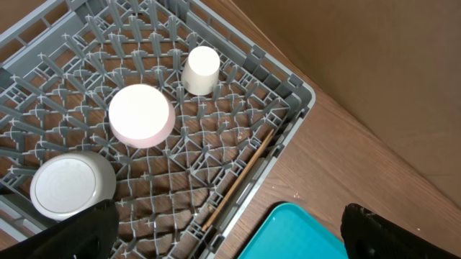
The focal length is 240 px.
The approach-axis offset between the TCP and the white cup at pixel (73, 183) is 0.208 m.
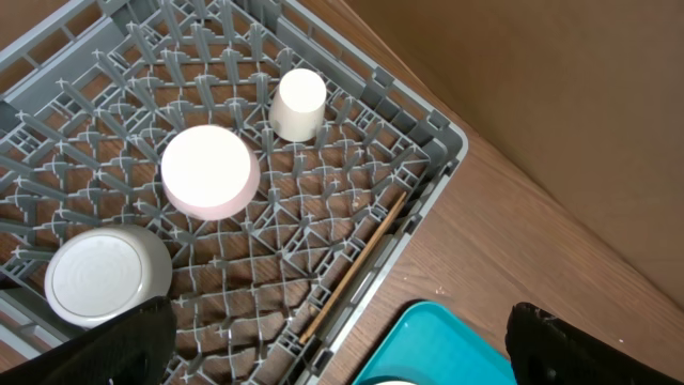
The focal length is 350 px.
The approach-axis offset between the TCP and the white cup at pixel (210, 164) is 0.303 m.
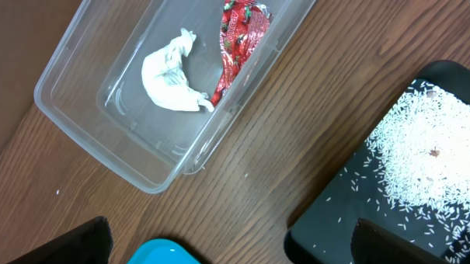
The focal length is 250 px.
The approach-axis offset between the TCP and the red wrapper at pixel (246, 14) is 0.250 m.
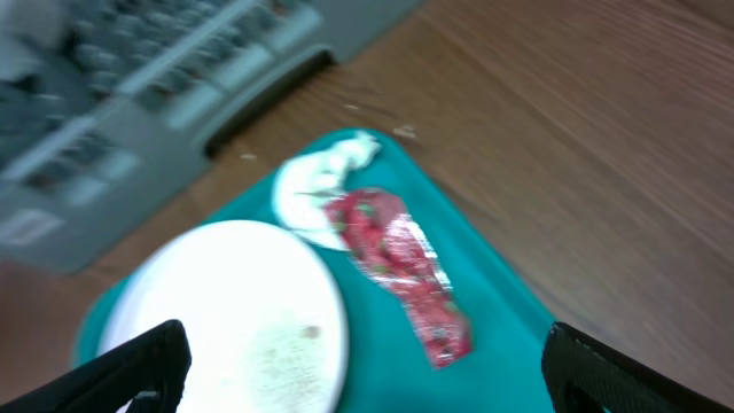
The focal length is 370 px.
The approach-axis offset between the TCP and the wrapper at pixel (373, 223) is 0.166 m.
